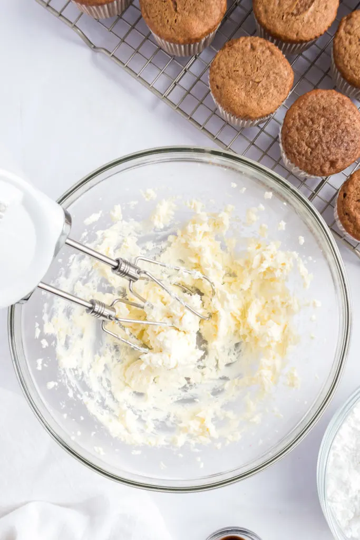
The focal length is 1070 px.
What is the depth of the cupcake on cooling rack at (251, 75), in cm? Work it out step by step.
Edges: (251, 36), (251, 126)
True size ≈ 6.8 cm
Size in pixels = 126 - 36 = 90 px
Depth = focal length * true size / size in pixels = 1070 * 6.8 / 90 = 80.8 cm
